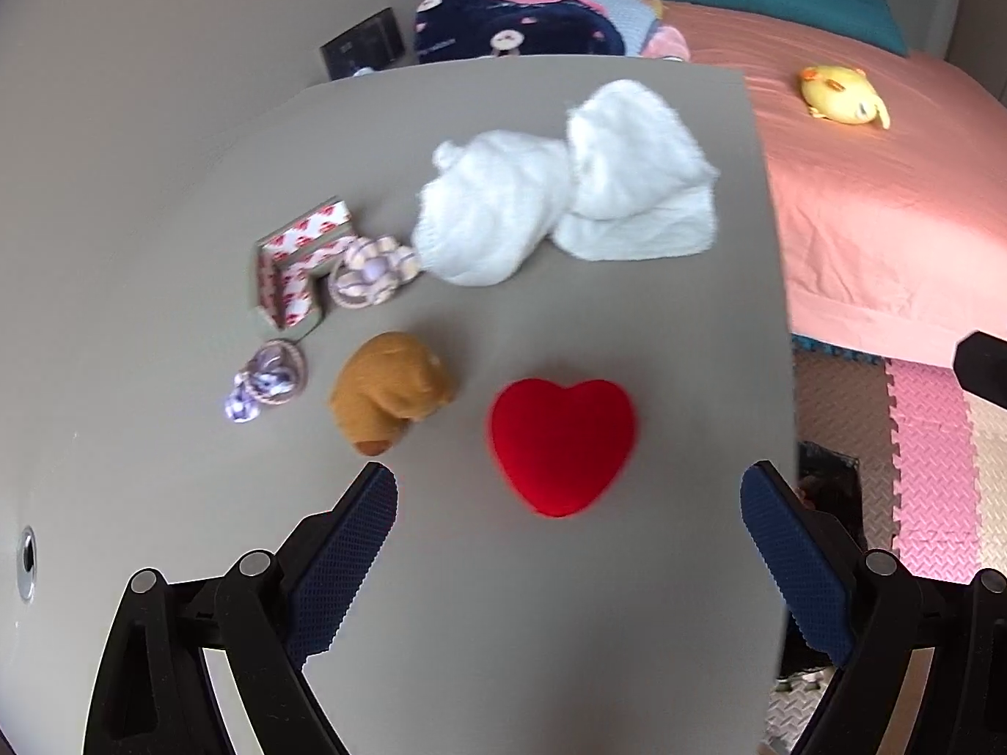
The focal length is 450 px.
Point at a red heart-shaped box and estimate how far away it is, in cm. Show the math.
Pixel: (562, 444)
Endpoints: (488, 446), (634, 450)
Span in the image = sqrt((634 - 488)**2 + (450 - 446)**2) = 146 px
Actual span ~ 4.7 cm
Distance from the camera = focal length * actual span / span in the image = 450 * 4.7 / 146 = 14.5 cm
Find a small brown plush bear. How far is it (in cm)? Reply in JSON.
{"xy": [390, 391], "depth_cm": 14.3}
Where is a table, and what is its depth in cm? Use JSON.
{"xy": [202, 292], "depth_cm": 22.2}
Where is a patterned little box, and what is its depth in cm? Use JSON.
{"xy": [302, 263], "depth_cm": 20.3}
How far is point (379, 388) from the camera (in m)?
0.143
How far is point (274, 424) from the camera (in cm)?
16.8
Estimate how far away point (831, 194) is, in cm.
68.5
